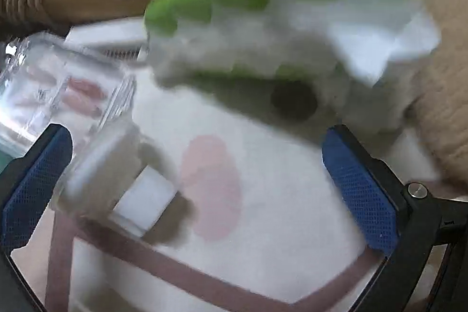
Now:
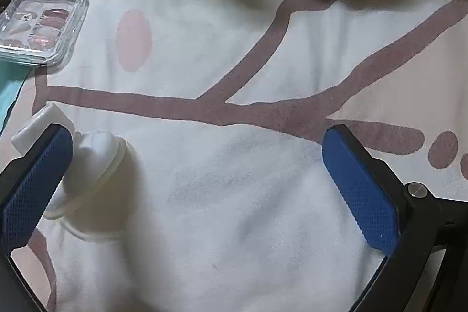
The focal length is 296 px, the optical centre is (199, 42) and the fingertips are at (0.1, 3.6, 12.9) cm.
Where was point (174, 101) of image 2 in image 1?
[262, 299]
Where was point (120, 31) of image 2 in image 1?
[189, 169]
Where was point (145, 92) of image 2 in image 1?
[224, 278]
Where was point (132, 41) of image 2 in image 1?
[208, 197]
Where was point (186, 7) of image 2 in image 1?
[292, 159]
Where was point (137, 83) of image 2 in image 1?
[213, 263]
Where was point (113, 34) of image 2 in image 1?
[177, 168]
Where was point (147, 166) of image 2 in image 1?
out of view
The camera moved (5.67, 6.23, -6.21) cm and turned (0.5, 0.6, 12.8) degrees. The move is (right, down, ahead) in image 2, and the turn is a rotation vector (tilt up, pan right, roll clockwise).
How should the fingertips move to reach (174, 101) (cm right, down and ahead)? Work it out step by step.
In image 1: (262, 299)
Lens distortion: too large to triangulate
Depth by eye ≈ 13.9 cm
Right of the camera = (x − centre x) × depth ÷ focal length = (174 − 199) × 13.9 ÷ 296 = -1.2 cm
Down from the camera = (y − centre y) × depth ÷ focal length = (101 − 42) × 13.9 ÷ 296 = 2.8 cm
From the fingertips = (right, down, depth) − fingertips = (-1.2, 2.8, 13.9) − (0.1, 3.6, 12.9) = (-1.3, -0.8, 1.0) cm
Would closing now pinch that exact spot? maybe
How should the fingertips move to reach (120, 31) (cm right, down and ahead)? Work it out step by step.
In image 1: (189, 169)
Lens distortion: small
Corrected for the turn = (189, 169) rotated by (-0.5, -0.6, -12.8) degrees = (215, 171)
Shift in y = 171 − 31 = 140 px
Pixels from centre = 171 − 42 = 129 px
Depth = (focal length × move down − pixels from centre × move ahead) ÷ shift = (296 × 6.23 − 129 × (-6.21)) ÷ 140 = (1844.08 − (-801.09)) ÷ 140 = 2645.17 ÷ 140 = 18.9 cm
Right of the camera ≈ -5.2 cm
Down from the camera ≈ -0.7 cm
From the fingertips = (right, down, depth) − fingertips = (-5.2, -0.7, 18.9) − (0.1, 3.6, 12.9) = (-5.3, -4.3, 6.0) cm
Would closing now pinch that exact spot? no
